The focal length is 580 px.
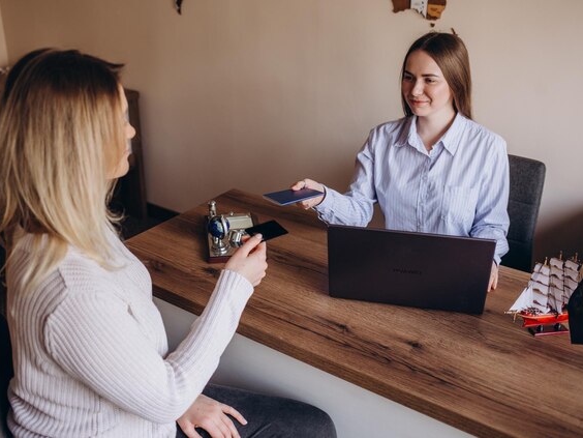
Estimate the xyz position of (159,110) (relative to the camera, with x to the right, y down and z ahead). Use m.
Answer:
(-0.72, -0.60, 3.19)

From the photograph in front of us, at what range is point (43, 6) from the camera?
3.33 meters

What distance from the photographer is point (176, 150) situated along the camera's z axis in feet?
10.6

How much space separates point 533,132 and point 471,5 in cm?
51

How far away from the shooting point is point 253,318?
1317 millimetres

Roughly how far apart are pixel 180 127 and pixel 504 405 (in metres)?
2.46

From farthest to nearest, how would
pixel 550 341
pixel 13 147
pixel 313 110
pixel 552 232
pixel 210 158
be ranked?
pixel 210 158 → pixel 313 110 → pixel 552 232 → pixel 550 341 → pixel 13 147

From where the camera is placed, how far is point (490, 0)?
2.06 metres

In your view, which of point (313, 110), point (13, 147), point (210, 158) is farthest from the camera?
point (210, 158)

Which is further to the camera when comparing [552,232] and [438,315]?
[552,232]

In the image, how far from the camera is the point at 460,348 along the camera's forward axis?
1.22 meters

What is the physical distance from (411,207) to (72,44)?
7.85ft

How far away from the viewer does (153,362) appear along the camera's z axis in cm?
100

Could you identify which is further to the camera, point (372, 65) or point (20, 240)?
point (372, 65)

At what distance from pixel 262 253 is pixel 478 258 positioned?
1.49 feet

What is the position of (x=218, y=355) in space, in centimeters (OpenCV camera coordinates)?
(-14, 26, 113)

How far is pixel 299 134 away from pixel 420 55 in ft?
3.51

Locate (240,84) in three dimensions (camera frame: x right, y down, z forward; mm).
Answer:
(-247, -650, 2817)

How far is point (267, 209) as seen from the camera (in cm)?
185

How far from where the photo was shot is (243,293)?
3.87 ft

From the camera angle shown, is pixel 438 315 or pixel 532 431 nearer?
pixel 532 431

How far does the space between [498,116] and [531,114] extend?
0.12 m

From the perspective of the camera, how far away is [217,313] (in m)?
1.13
